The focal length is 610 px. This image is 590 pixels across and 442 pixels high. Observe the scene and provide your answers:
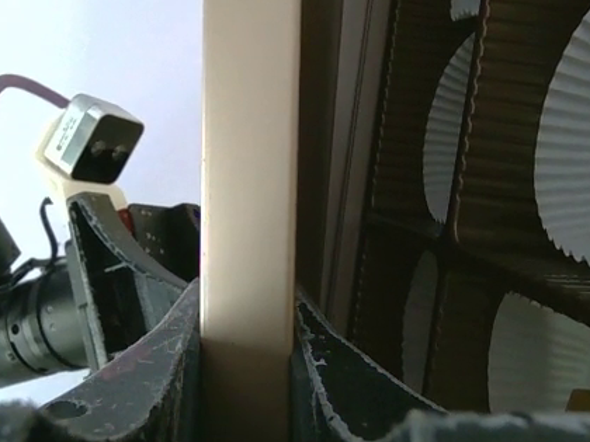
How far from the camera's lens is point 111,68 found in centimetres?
67.3

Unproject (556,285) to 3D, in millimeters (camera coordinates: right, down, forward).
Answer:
(65, 16, 155)

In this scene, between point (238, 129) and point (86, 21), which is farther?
point (86, 21)

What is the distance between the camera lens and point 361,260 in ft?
0.93

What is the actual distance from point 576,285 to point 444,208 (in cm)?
11.1

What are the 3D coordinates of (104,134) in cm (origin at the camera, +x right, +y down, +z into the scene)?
(-10.3, -4.7, 32.3)

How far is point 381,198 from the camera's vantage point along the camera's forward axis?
0.918 feet

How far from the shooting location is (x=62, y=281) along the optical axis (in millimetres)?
313

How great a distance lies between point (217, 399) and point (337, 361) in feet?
0.08

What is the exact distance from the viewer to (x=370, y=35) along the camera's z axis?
277 mm

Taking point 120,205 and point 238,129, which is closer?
point 238,129

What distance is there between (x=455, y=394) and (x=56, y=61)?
61.1cm

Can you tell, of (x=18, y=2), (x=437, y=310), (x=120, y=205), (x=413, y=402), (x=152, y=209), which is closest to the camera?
(x=413, y=402)

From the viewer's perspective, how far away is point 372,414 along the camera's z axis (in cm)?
7.3

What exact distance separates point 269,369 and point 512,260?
0.10 m

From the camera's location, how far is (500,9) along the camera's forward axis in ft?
0.60

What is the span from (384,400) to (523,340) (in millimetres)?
121

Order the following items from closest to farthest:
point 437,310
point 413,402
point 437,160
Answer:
point 413,402, point 437,310, point 437,160

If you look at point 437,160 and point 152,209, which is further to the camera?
point 152,209

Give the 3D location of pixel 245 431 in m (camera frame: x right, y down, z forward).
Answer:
(-0.009, 0.036, 0.103)

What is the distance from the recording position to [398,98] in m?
0.28

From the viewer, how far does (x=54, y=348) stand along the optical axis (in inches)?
12.49
